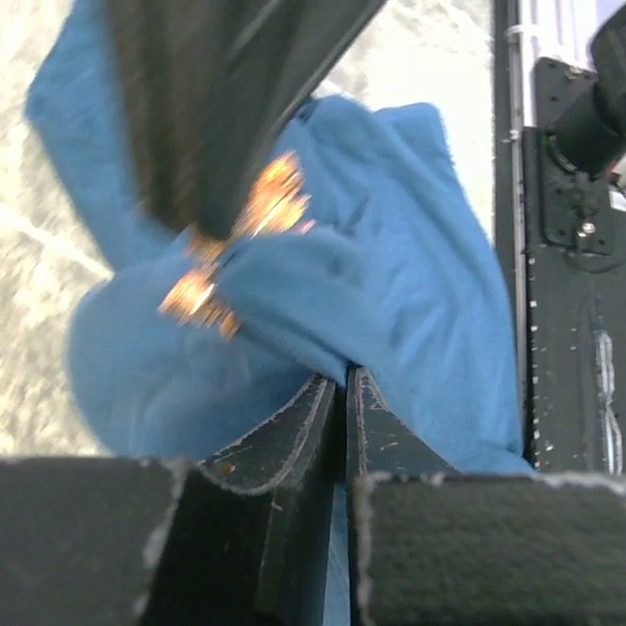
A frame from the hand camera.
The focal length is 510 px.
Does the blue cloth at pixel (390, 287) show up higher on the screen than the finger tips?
Yes
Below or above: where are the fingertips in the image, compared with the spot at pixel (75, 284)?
Below
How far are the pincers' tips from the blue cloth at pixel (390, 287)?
Approximately 22.1 cm
